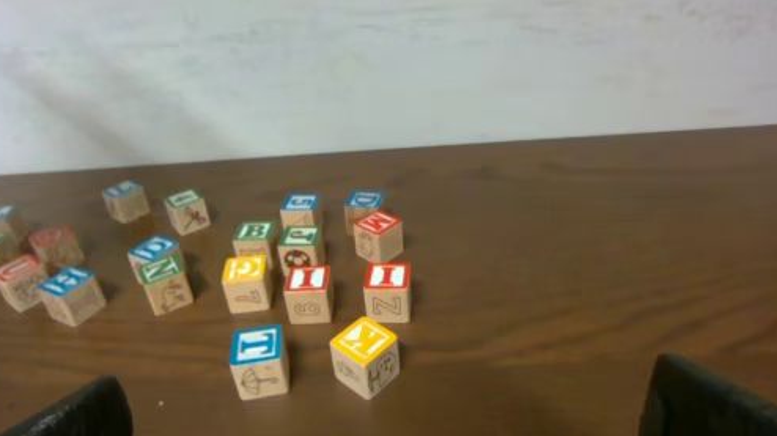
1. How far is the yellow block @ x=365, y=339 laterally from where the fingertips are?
0.7 centimeters left
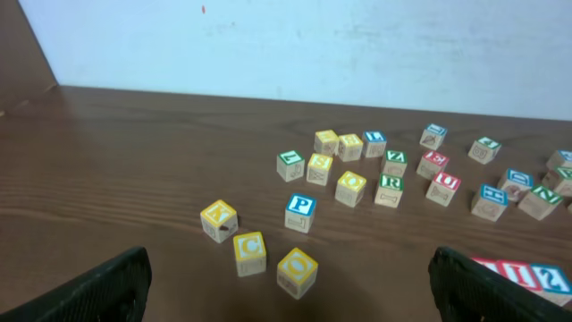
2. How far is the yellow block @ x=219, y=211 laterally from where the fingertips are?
7.7 centimeters left
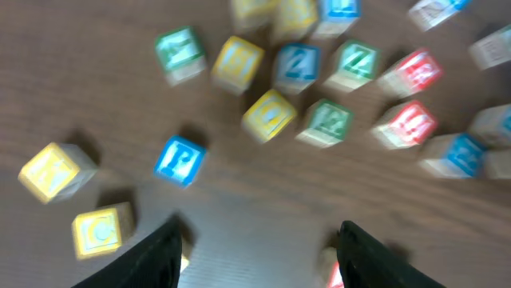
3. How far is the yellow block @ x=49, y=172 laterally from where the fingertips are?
15.4 centimeters left
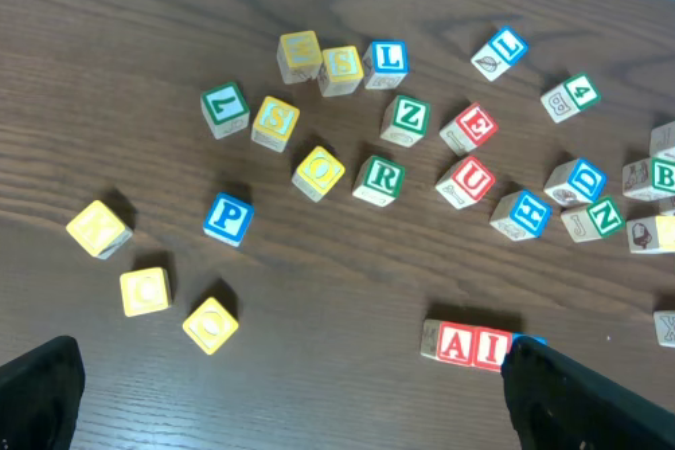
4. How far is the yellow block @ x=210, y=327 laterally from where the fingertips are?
5.6 centimeters left
